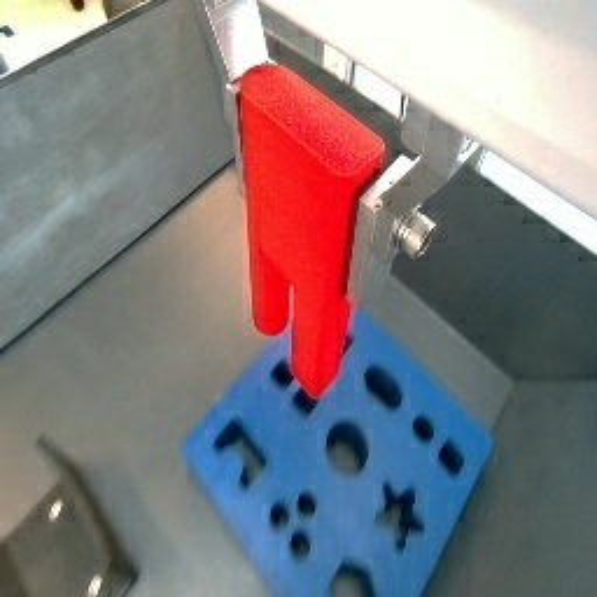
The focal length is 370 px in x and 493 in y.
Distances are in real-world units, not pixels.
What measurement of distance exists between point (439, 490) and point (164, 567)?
0.277 meters

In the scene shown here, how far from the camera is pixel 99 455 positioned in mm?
407

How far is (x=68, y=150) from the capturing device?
49.4 centimetres

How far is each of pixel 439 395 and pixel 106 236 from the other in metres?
0.466

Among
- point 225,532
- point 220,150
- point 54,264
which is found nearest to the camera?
point 225,532

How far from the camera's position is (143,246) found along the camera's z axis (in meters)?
0.538

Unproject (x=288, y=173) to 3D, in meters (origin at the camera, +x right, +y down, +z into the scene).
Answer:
(-0.001, -0.033, 0.128)

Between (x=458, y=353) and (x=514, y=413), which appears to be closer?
(x=514, y=413)

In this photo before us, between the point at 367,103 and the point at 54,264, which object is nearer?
the point at 367,103

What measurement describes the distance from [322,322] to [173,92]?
0.523 m

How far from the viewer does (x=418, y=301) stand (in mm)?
501

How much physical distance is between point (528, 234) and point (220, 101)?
0.474 metres

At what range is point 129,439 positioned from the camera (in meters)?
0.415

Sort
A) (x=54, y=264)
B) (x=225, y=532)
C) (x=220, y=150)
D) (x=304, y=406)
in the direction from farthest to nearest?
(x=220, y=150)
(x=54, y=264)
(x=304, y=406)
(x=225, y=532)

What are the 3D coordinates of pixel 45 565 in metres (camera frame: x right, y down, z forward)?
(-0.241, 0.197, 0.354)

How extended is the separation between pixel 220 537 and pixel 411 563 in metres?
0.188

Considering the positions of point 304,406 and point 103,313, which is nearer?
point 304,406

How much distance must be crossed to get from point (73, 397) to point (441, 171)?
0.469m

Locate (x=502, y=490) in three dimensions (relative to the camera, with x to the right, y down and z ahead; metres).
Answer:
(0.214, 0.146, 0.365)

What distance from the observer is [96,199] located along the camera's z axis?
0.511m

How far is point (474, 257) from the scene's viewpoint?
0.432 m

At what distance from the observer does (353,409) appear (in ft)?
1.256

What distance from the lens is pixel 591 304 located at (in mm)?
366
